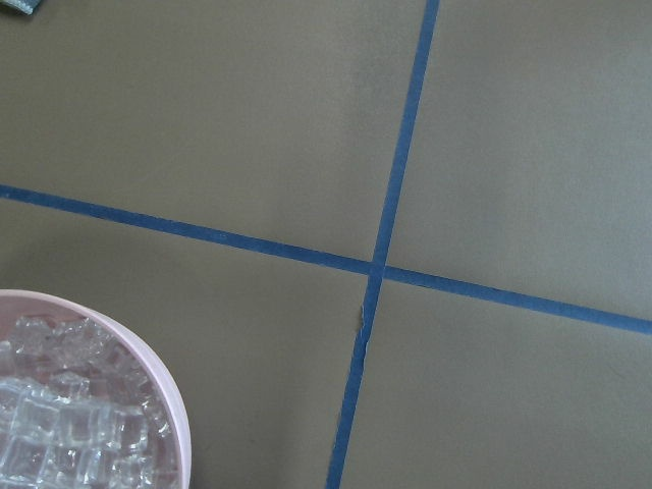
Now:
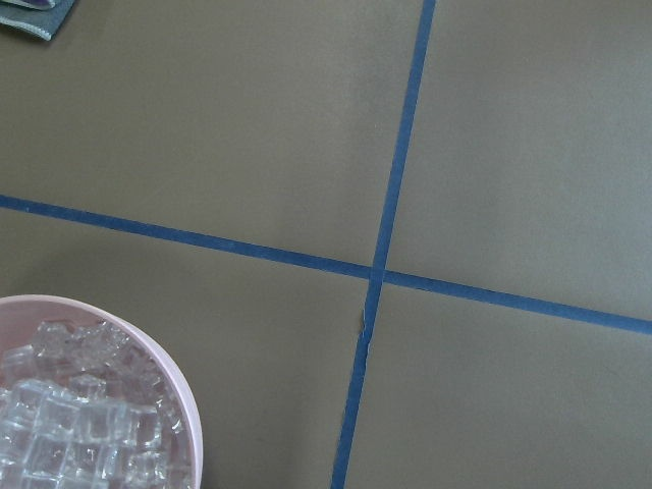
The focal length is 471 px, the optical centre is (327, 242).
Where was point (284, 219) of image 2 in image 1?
[280, 210]
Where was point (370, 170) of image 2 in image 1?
[371, 160]
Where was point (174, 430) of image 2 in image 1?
[161, 433]
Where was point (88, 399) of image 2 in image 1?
[69, 399]
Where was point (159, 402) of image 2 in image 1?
[145, 404]
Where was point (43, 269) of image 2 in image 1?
[23, 259]
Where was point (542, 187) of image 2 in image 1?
[552, 181]
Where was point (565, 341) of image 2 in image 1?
[572, 343]
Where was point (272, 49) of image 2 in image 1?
[269, 28]
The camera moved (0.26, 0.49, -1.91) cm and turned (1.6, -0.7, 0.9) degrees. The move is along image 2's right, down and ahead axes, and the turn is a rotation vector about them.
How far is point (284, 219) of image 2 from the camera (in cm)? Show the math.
Same point in image 1: (280, 210)
Lens distortion: small
With the camera's turn undone = (280, 210) rotated by (-1.6, 0.7, -0.9) degrees = (285, 224)
Parallax in y = 224 - 219 = 5 px, too small to triangulate
Depth ≈ 37.7 cm
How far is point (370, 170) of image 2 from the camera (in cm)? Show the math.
Same point in image 1: (371, 160)
Lens distortion: small
With the camera's turn undone = (371, 160) rotated by (-1.6, 0.7, -0.9) degrees = (375, 173)
Parallax in x = 375 - 370 = 5 px, too small to triangulate
Depth ≈ 38.1 cm
